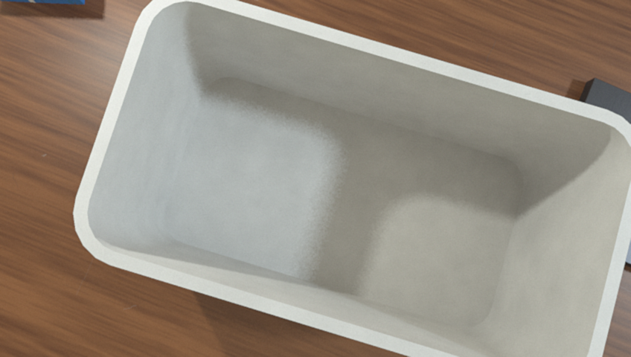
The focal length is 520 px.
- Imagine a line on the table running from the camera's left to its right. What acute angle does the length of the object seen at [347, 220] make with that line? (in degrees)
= 17
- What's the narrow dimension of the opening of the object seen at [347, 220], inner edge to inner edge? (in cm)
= 15.3
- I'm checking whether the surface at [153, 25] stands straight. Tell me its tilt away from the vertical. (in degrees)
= 1
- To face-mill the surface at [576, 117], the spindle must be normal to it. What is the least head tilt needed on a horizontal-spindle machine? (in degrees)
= 1
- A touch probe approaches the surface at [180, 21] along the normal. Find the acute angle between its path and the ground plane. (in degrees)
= 0
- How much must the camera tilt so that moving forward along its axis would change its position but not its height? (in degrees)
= 85
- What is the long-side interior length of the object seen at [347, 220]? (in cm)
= 29.4
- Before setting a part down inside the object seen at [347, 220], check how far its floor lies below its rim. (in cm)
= 15.8
